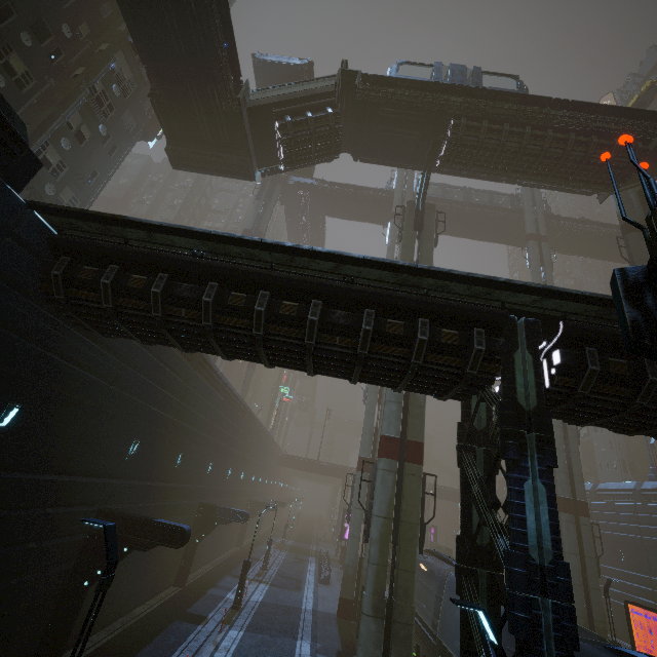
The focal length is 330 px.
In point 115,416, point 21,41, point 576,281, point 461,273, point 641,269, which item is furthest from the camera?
point 576,281

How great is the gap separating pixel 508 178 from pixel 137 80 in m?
27.4

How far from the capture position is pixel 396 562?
1468cm

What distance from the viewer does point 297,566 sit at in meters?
34.3

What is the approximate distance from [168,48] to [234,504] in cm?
3656

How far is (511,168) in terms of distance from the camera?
2142cm

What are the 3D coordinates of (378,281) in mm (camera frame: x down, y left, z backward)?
(-1220, -1300, -8578)

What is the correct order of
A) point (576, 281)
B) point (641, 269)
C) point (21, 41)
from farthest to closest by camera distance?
point (576, 281) → point (21, 41) → point (641, 269)

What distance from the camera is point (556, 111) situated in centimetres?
1969

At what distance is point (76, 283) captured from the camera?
340 inches

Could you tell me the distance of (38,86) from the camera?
18609mm

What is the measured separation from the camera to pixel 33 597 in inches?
408

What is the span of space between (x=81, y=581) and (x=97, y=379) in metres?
7.38

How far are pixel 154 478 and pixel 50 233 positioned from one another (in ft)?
43.5

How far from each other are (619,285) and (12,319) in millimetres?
11754

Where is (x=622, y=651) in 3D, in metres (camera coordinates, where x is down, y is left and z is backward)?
(7.76, -7.07, -7.89)

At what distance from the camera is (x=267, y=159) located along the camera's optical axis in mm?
22984

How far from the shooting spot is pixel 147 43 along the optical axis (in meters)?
17.4

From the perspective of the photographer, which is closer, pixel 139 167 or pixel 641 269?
pixel 641 269

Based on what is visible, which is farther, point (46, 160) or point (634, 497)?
point (634, 497)

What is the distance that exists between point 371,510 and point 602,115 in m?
26.0

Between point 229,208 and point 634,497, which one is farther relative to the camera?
point 229,208

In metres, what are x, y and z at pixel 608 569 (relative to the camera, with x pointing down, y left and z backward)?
(25.03, -29.09, -34.16)
